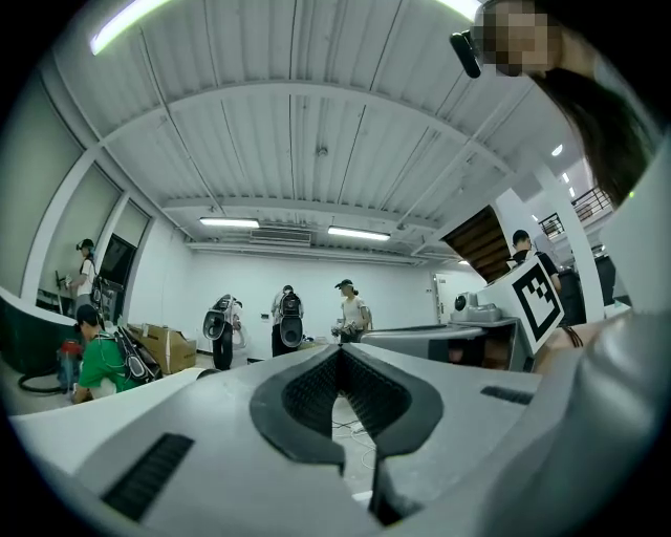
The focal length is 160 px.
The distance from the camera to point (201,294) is 314 cm.
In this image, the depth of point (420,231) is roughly 329 cm.
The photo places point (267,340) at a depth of 317 cm.
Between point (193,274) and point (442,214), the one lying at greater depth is point (193,274).
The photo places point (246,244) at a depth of 332 cm.
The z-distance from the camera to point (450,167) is 157 cm.
